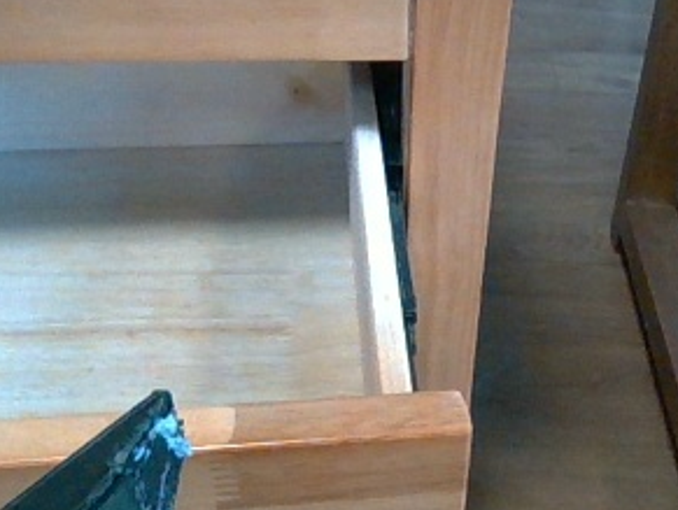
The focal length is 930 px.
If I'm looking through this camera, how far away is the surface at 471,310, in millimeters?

Approx. 443 millimeters.

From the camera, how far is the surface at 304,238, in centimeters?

Approx. 44.4 centimeters.

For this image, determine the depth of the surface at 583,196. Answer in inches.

Approx. 38.0 inches.

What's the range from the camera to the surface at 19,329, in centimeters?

Approx. 40.8 centimeters.

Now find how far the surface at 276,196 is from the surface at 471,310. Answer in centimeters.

Approx. 11.2 centimeters.

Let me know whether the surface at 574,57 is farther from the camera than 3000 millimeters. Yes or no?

No.

